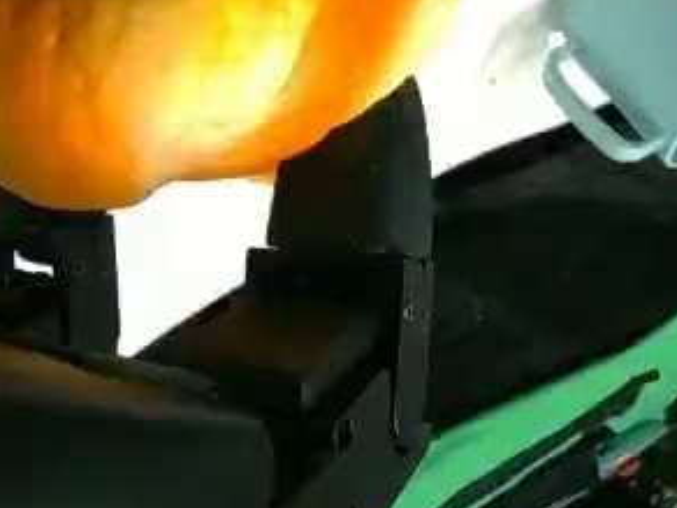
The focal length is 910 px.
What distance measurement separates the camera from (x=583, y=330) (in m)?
0.831

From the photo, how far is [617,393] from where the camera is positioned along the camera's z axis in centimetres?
97.4

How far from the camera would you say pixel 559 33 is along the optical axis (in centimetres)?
47.7

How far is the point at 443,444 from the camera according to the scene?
30.69 inches

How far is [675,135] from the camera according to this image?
0.411 metres

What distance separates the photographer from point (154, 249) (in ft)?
1.372

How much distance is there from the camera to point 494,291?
2.773 ft

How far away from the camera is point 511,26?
44.0 cm
